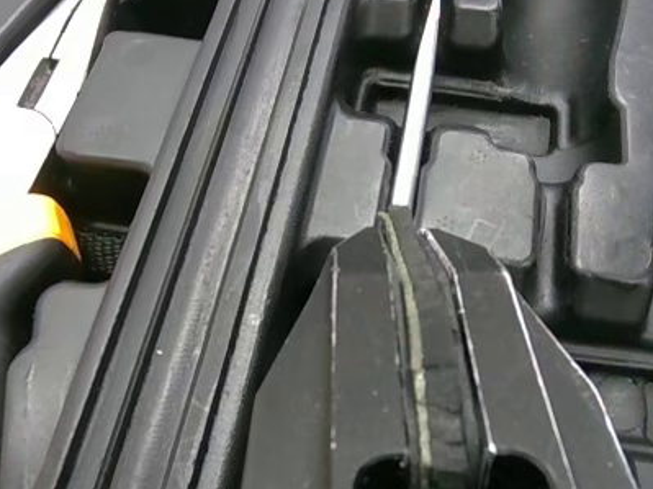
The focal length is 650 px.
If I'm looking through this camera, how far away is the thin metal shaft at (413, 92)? 130mm
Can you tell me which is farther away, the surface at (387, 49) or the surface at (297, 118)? the surface at (387, 49)
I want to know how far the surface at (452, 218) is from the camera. 109mm
